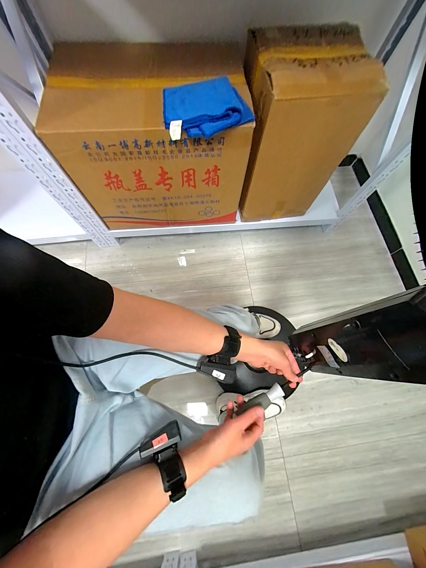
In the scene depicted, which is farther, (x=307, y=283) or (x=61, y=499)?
(x=307, y=283)

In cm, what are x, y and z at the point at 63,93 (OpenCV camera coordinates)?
(-43.6, -55.6, 61.8)

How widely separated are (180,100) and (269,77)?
0.780ft

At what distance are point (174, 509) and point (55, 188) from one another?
36.40 inches

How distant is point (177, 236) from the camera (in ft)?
3.69

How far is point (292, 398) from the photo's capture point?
36.12 inches

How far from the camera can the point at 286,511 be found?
799 millimetres

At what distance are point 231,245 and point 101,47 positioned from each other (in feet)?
2.82

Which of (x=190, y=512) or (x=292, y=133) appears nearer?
(x=190, y=512)

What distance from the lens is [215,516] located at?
0.35 m

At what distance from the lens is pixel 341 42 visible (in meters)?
0.58

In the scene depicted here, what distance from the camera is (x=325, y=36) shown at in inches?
23.17

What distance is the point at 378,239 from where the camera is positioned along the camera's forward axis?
1176mm

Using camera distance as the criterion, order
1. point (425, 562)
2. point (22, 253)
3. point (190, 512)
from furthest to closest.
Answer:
point (425, 562), point (190, 512), point (22, 253)

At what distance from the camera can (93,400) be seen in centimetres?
36.8

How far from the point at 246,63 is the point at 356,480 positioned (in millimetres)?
1568

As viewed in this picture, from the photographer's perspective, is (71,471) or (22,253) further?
(71,471)

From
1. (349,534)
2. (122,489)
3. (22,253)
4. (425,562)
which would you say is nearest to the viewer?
(22,253)

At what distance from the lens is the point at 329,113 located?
0.58 meters

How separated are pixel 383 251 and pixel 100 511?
144.6cm

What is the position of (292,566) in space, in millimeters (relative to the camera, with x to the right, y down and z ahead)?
(242, 863, 648)

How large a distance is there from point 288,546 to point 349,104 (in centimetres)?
143.9

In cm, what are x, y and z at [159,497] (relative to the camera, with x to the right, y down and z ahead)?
(-7.7, 31.1, 30.9)
